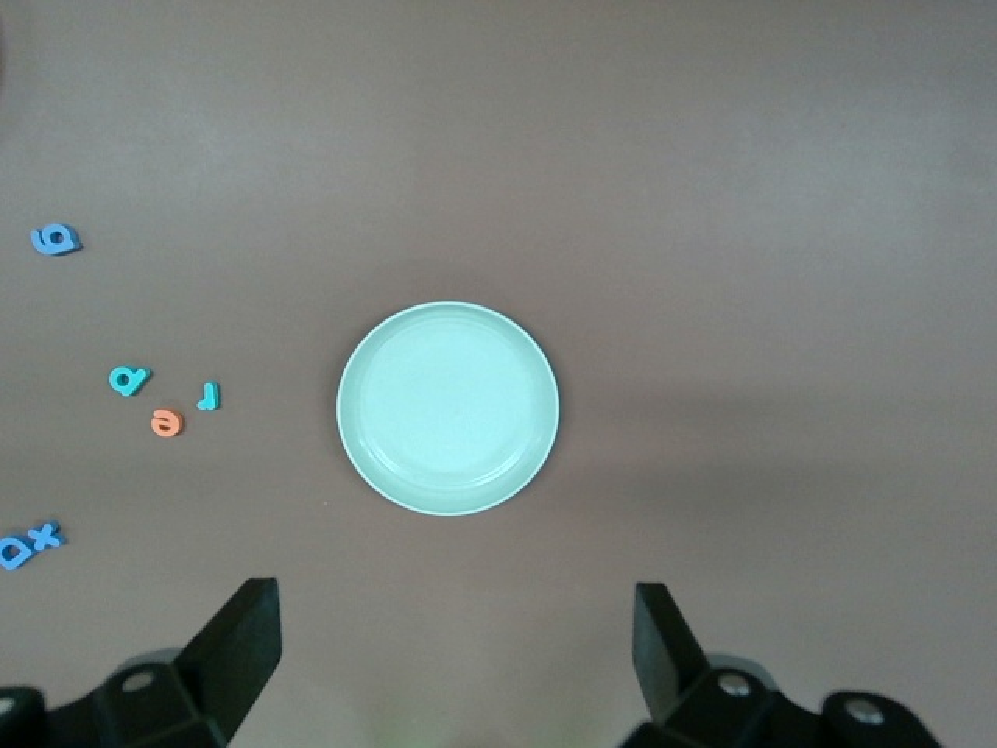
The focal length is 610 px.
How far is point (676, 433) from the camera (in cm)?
58.4
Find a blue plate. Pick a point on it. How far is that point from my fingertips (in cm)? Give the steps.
Where the fingertips would meet: at (462, 596), depth: about 16.4 cm
Blue plate: at (447, 409), depth: about 56.3 cm
Ahead = object depth - fingertip depth = 56.3 - 16.4 = 39.9 cm
Right of the fingertips: about -4.0 cm
Down from the fingertips: about -2.9 cm
Straight-line distance = sqrt(ahead^2 + right^2 + down^2) = sqrt(39.9^2 + (-4.0)^2 + (-2.9)^2) = 40.2 cm
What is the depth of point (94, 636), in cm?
60.0
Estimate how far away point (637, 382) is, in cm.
57.1
